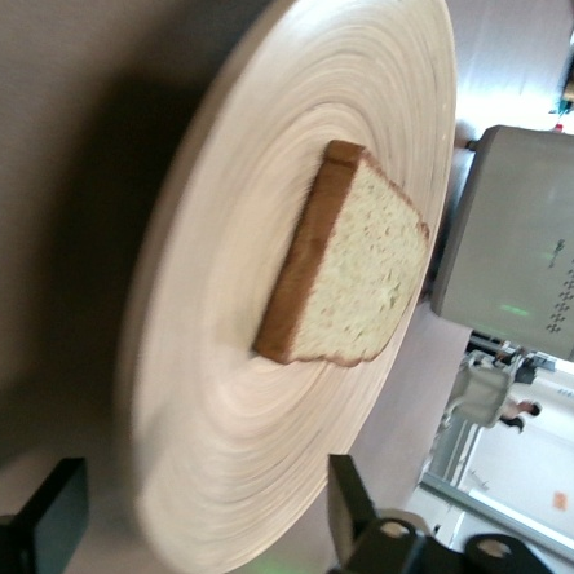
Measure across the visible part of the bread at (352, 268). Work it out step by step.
Actual size ≈ 10.5 cm
Opposite edges: (319, 358), (387, 177)
Apparent size = √((387 − 319)² + (358 − 177)²) = 193 px
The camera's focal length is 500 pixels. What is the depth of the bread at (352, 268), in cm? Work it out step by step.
Distance from the camera = focal length × actual size / apparent size = 500 × 10.5 / 193 = 27.2 cm
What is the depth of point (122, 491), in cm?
21.7
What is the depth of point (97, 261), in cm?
16.6
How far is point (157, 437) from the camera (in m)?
0.165
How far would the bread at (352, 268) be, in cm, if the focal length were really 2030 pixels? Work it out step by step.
Distance from the camera = focal length × actual size / apparent size = 2030 × 10.5 / 193 = 110.4 cm
